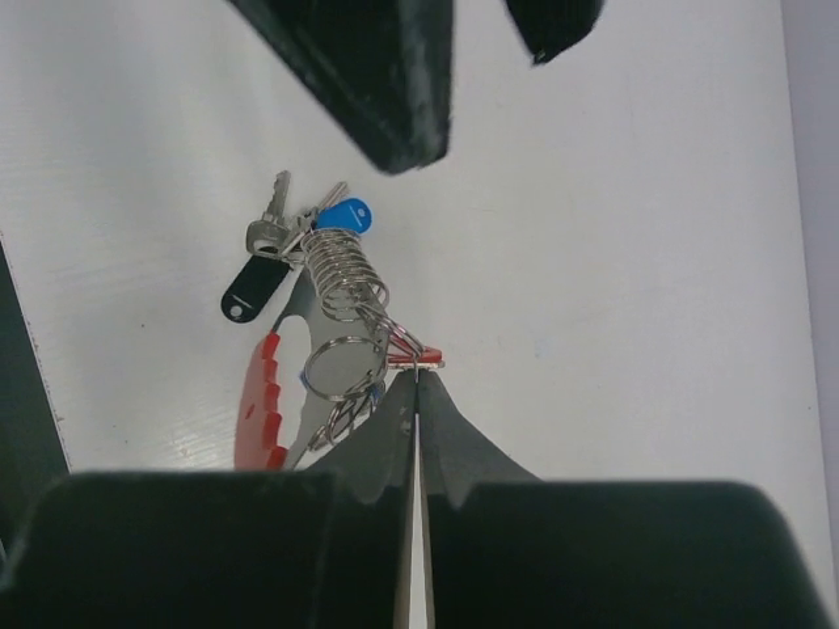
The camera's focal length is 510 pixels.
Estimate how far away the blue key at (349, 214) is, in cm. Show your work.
Physical span ≈ 2.9 cm
Endpoints: (323, 212), (371, 217)
Apparent span = √((371 − 323)² + (217 − 212)²) = 48 px
Depth = focal length × physical span / apparent span = 510 × 2.9 / 48 = 30.8 cm
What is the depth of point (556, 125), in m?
0.391
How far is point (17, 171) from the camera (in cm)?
23.7
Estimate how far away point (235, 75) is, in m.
0.282
